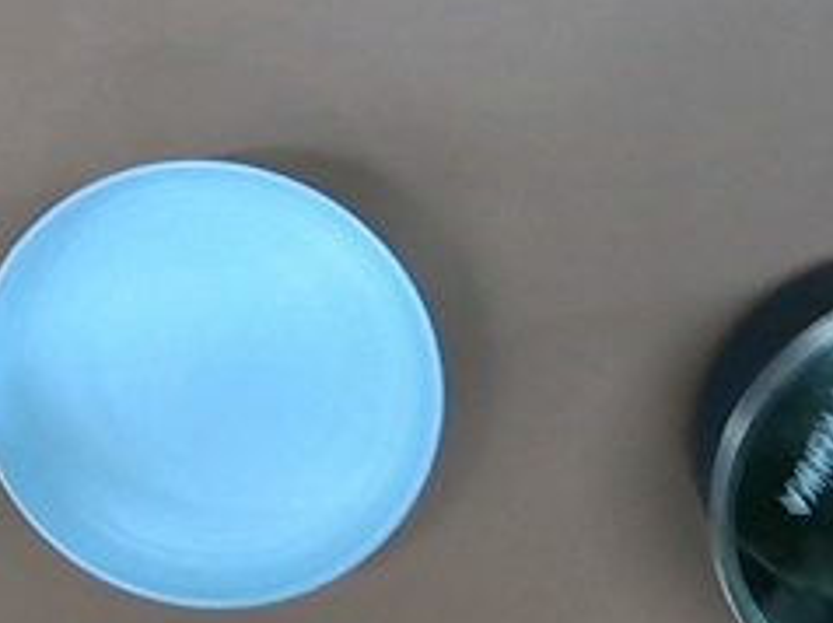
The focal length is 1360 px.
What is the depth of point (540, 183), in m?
0.552
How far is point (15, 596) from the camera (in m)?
0.631
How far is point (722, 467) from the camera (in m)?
0.491
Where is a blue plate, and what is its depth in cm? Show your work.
Position in the image: (208, 386)
Endpoints: (42, 219), (372, 548)
Size in the image = sqrt((372 - 42)^2 + (548 - 219)^2) = 466 px
Physical size ≈ 19.7 cm
Depth = focal length * physical size / size in the image = 1360 * 19.7 / 466 = 57.5 cm
